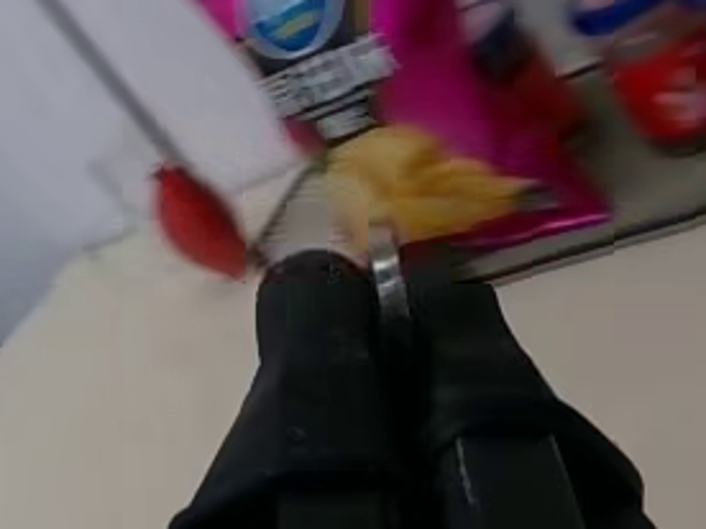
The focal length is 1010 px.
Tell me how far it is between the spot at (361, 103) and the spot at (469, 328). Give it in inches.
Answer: The distance of the spot at (361, 103) from the spot at (469, 328) is about 15.3 inches.
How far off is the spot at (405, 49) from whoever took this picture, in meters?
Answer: Looking through the camera, the spot at (405, 49) is about 0.447 meters away.
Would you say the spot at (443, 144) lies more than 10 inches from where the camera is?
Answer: yes
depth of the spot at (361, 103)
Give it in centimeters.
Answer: The spot at (361, 103) is at a depth of 46.3 centimeters.
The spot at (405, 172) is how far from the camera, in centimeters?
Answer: In camera coordinates, the spot at (405, 172) has a depth of 47.4 centimeters.
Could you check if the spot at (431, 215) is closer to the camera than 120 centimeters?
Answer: yes
